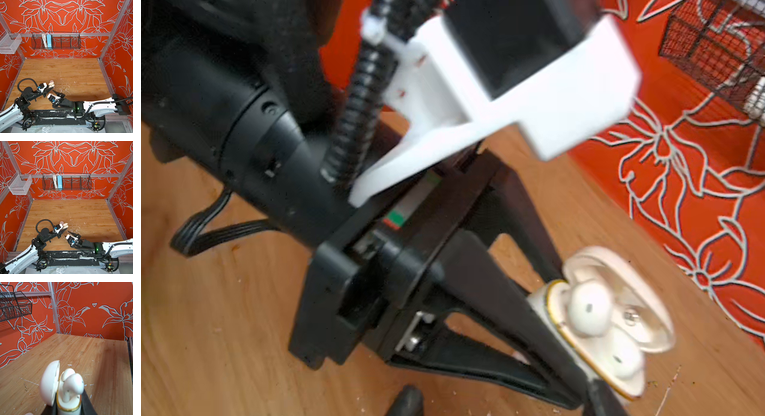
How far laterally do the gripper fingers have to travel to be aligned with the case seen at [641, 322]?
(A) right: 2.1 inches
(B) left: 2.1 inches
A
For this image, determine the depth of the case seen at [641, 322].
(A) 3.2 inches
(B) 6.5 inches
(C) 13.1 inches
B
